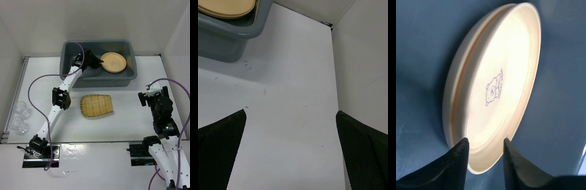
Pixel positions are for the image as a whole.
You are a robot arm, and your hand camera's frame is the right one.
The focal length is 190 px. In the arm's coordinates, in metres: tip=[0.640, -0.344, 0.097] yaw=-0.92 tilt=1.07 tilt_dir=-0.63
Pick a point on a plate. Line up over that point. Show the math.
Plate: pixel (497, 92)
Where the gripper would land: (456, 128)
Offset right in the picture ≈ 0.109 m
Offset up in the picture ≈ -0.022 m (as if seen from straight overhead; perspective puts the point's pixel above the landing spot)
Picture right, in the arm's axes = (cos(yaw), sin(yaw)) = (cos(-0.92), sin(-0.92)) = (0.606, -0.796)
Picture up, in the arm's axes = (-sin(yaw), cos(yaw)) = (0.796, 0.606)
Move = offset right × picture right + offset up × picture up = 0.109 × (0.606, -0.796) + (-0.022) × (0.796, 0.606) = (0.049, -0.100) m
Target = tip + move = (0.640, -0.344) + (0.049, -0.100) = (0.689, -0.444) m
Distance to move = √(0.049² + (-0.100)²) = 0.111 m
Lined up to begin with (within 0.02 m)? 0.111 ≥ 0.02, so no
